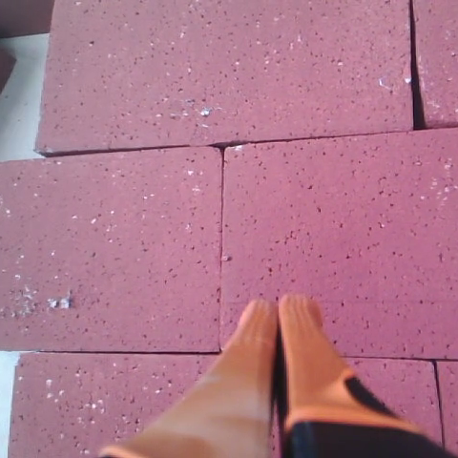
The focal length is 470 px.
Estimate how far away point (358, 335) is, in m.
0.244
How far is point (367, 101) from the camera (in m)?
0.268
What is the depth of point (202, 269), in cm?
27.0
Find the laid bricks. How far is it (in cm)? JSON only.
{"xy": [313, 219], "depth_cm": 26.1}
